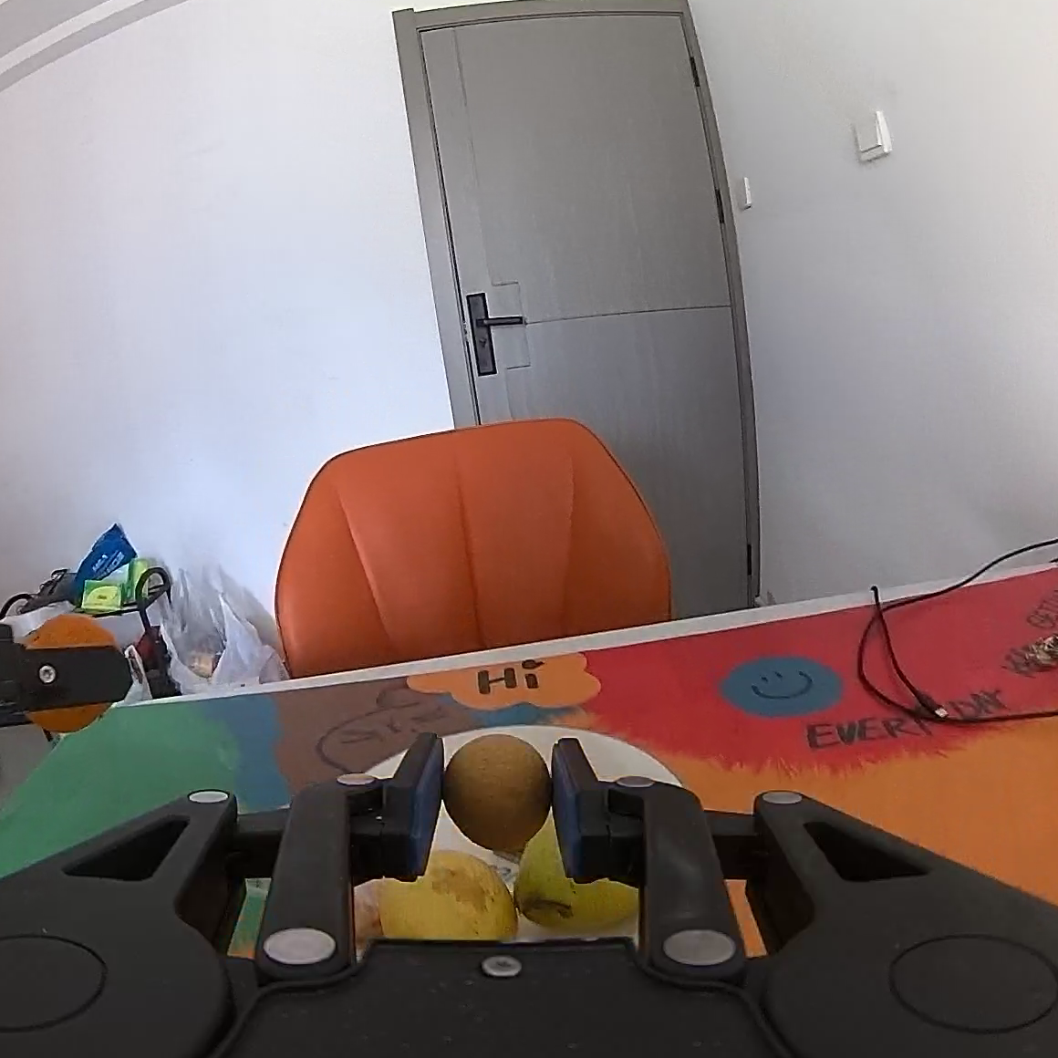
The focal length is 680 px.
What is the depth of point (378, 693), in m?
0.572
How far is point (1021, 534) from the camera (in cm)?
80.5
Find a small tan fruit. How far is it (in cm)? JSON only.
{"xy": [493, 786], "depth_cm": 11.6}
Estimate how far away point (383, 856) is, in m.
0.093
